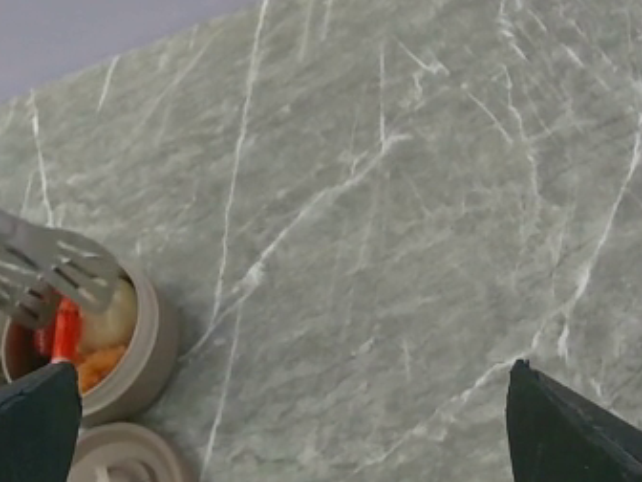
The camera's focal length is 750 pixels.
Who is nearer to the camera, the spot at (224, 266) or the spot at (616, 404)? the spot at (616, 404)
Who is nearer to the camera, the spot at (472, 257) or the spot at (589, 414)? the spot at (589, 414)
How far back from the lens is the spot at (469, 289)? 18.9 inches
